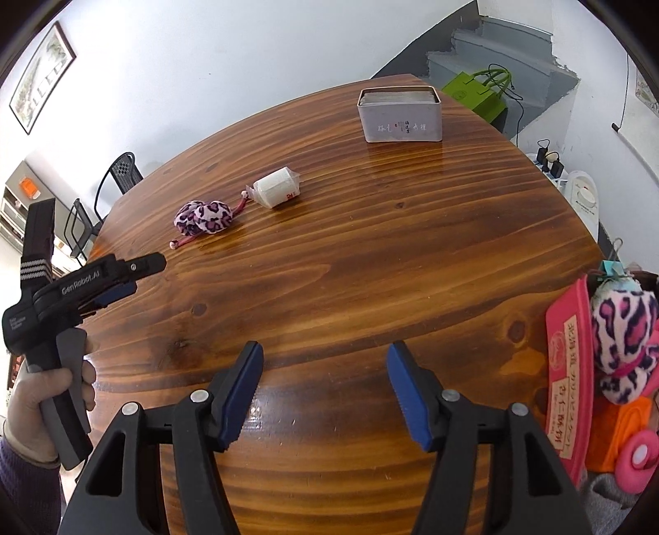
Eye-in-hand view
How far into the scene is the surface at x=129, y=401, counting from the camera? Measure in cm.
21.7 centimeters
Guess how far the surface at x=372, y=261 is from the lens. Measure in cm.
21.7 centimeters
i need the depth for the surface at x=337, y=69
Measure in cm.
123.1 centimeters
